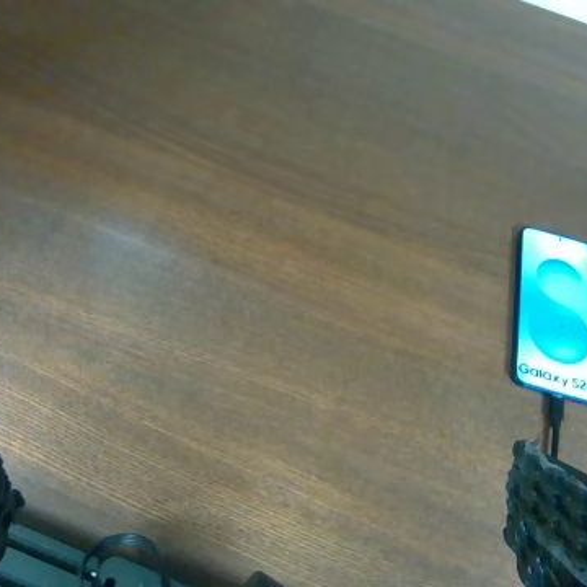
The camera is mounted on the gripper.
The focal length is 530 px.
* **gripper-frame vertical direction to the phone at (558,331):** Down
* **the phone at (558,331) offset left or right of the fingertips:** Right by 9.8in
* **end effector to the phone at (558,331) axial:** 12.5in
